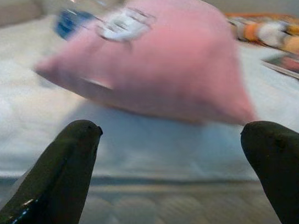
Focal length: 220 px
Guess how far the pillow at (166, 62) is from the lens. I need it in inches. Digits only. 9.7
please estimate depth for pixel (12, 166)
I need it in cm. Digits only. 30.2
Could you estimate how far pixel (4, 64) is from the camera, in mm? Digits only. 494
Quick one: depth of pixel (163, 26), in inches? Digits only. 10.7
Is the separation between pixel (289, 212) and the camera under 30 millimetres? No.
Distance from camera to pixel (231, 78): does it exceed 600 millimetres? No.
